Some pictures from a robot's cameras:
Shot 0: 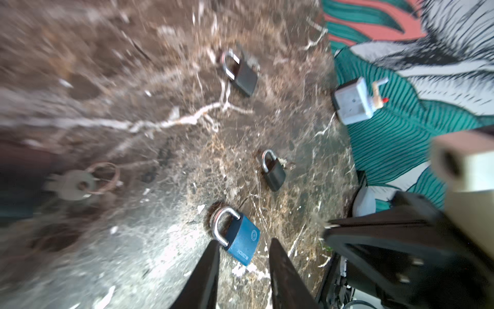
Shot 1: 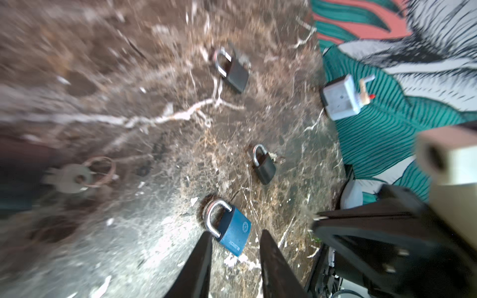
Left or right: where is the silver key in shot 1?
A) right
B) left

B) left

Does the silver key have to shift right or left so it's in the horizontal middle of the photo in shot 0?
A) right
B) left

A) right

